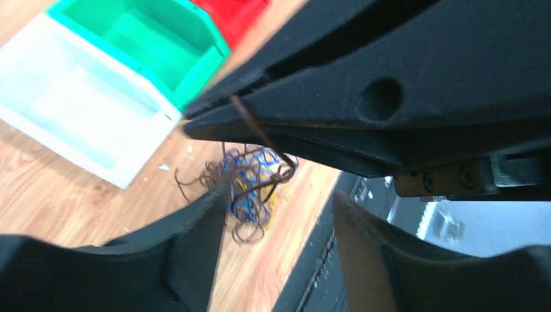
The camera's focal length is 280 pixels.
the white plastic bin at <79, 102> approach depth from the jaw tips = 21.5cm
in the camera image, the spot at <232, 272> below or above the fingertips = Below
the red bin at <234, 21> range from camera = 40.7cm
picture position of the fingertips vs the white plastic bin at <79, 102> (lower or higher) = Lower
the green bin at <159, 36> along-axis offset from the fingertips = 33.3cm
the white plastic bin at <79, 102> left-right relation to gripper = Left
